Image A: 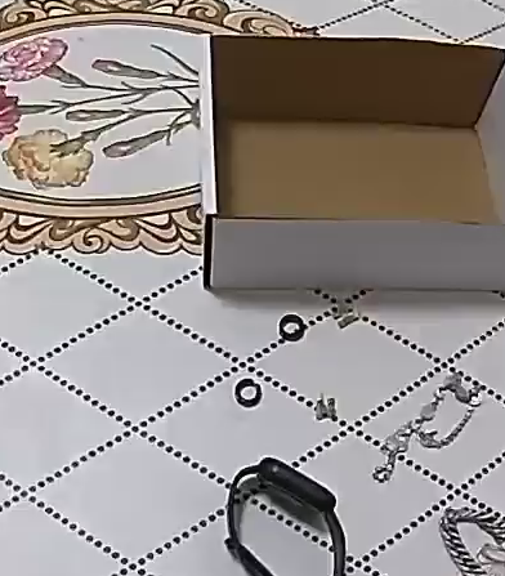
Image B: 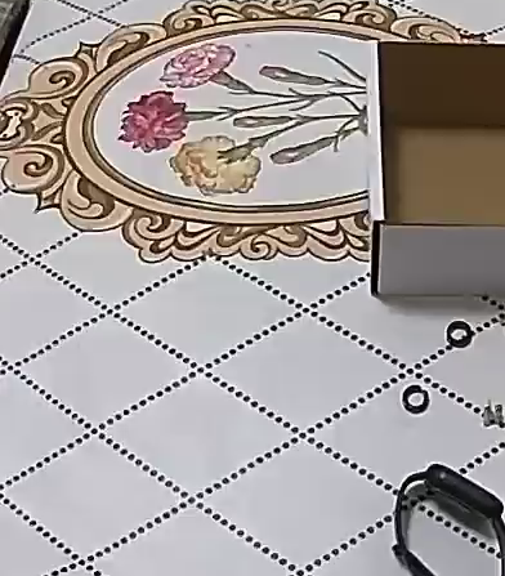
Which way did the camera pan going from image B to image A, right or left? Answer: right
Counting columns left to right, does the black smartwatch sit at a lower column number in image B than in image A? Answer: no
